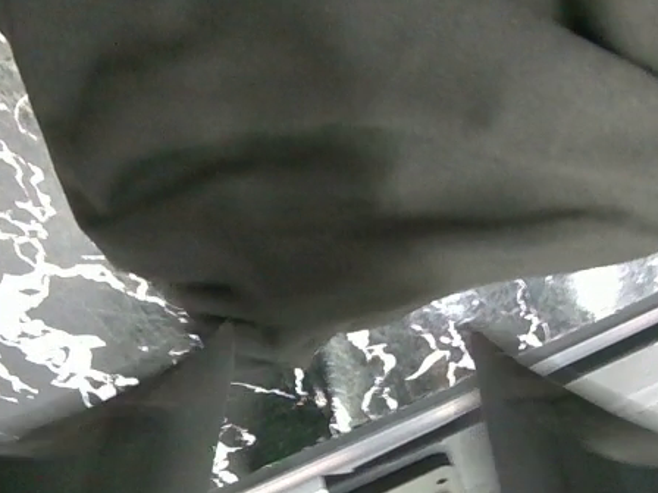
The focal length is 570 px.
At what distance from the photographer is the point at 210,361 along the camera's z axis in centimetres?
10.8

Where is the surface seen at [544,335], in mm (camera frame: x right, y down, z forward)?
(112, 46, 291)

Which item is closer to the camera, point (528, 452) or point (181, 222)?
point (528, 452)

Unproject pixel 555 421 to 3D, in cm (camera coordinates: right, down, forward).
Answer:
(3.2, 2.5, 7.9)

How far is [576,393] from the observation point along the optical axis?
93 millimetres

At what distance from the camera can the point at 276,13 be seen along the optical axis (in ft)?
0.408

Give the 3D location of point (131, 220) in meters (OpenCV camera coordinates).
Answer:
(-0.048, -0.006, 0.143)

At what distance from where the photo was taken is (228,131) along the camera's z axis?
0.432ft

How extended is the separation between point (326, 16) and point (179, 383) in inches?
3.16

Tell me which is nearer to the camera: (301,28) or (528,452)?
(528,452)

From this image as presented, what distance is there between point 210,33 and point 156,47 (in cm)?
1.3

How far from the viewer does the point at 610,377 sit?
32.7cm

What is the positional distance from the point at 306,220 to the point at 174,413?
62 millimetres

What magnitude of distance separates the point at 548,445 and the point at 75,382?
0.678 ft

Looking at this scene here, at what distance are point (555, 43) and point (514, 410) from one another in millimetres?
79

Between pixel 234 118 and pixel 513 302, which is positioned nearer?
pixel 234 118

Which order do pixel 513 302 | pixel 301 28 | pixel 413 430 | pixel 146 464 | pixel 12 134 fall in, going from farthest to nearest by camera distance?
pixel 413 430 → pixel 513 302 → pixel 12 134 → pixel 301 28 → pixel 146 464

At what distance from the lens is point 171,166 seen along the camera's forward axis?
136 millimetres

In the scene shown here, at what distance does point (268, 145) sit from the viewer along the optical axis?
0.132 metres

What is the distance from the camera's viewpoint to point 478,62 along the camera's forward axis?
0.399 ft

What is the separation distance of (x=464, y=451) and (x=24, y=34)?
297 millimetres

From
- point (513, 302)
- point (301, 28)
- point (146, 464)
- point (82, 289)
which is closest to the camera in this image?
point (146, 464)

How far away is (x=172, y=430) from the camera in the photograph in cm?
8.5
